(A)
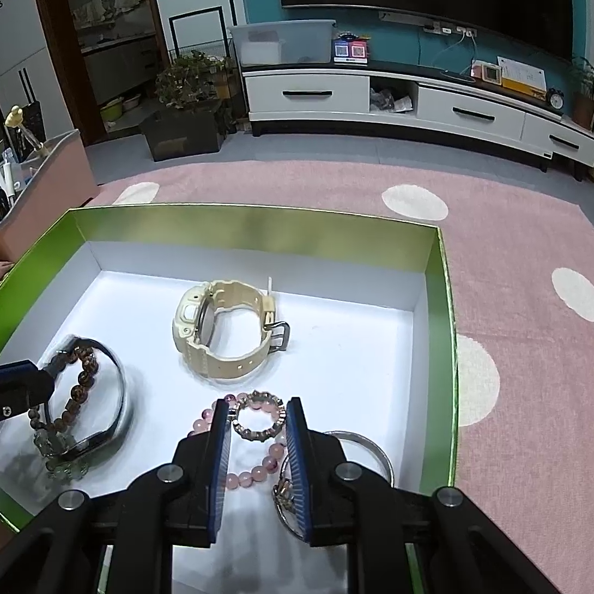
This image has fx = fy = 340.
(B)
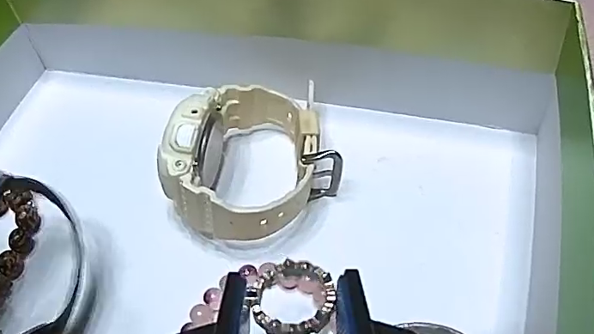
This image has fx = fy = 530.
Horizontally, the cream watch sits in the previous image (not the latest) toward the left.
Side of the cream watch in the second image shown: left.
